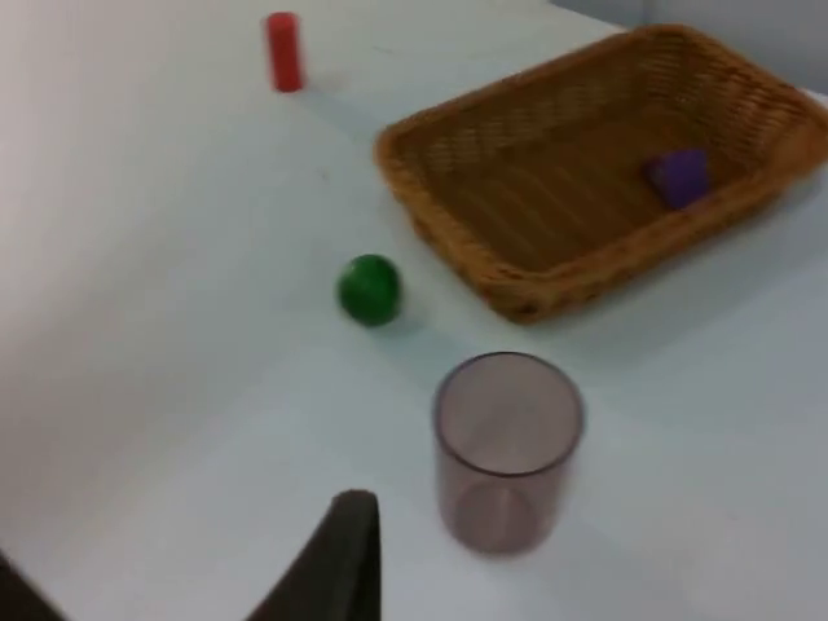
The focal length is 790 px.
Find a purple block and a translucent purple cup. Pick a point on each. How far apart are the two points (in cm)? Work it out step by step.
Purple block: pixel (677, 174), depth: about 57.5 cm
Translucent purple cup: pixel (507, 408), depth: about 40.3 cm
Gap in the image plane: about 21.0 cm
Depth gap = 57.5 - 40.3 = 17.2 cm
Total distance = sqrt(gap in the image plane^2 + depth gap^2) = sqrt(21.0^2 + 17.2^2) = 27.1 cm
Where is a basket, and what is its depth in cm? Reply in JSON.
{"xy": [515, 175], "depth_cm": 61.3}
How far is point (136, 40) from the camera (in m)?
0.776
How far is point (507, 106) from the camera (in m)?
0.600
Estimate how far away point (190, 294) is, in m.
0.549
